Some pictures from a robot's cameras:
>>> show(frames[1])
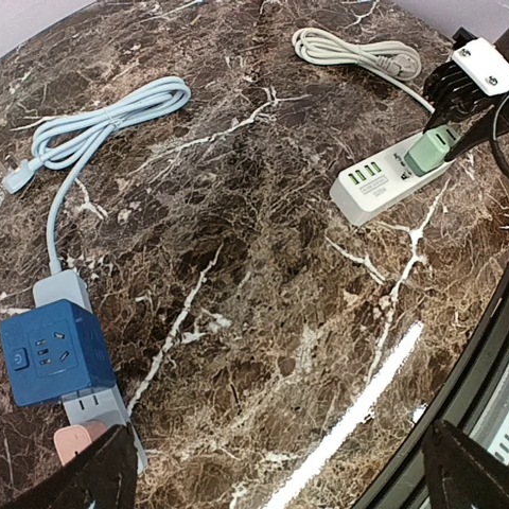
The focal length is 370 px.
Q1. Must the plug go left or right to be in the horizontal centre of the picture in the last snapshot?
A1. right

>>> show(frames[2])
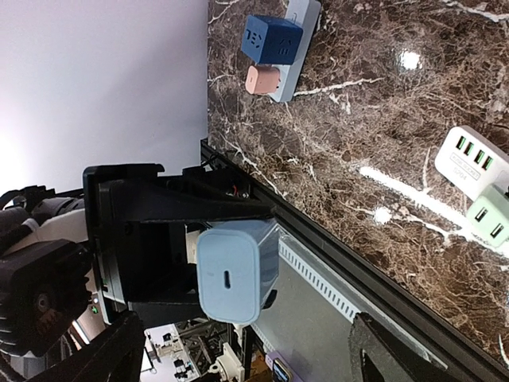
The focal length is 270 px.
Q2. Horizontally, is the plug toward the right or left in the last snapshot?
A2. right

